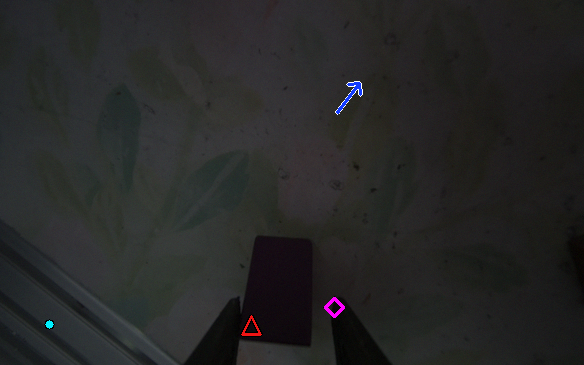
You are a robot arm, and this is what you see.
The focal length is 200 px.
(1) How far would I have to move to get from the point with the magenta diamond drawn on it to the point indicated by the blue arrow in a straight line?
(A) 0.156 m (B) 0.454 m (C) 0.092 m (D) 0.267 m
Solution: C
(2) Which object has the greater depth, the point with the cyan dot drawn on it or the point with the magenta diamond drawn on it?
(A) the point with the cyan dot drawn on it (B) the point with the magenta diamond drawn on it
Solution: A
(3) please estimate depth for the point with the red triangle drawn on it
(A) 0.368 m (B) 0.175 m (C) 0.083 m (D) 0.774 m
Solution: C
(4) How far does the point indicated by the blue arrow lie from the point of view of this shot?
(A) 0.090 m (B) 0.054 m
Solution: A
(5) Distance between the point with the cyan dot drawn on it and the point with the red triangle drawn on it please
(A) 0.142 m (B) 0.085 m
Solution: A
